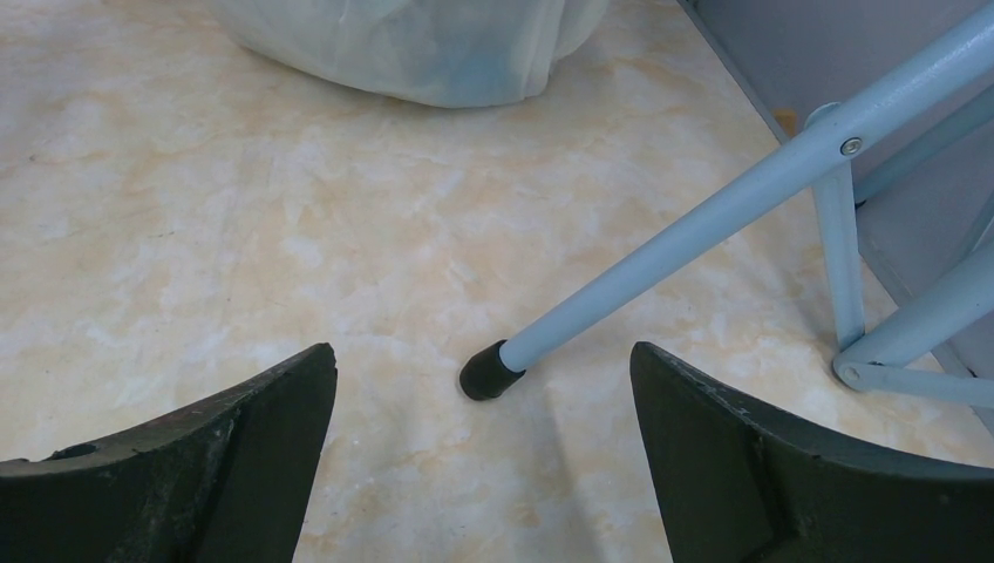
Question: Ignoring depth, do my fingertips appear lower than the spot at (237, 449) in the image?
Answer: no

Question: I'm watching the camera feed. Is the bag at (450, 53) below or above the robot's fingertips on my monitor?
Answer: above

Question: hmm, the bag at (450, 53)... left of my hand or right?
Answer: left

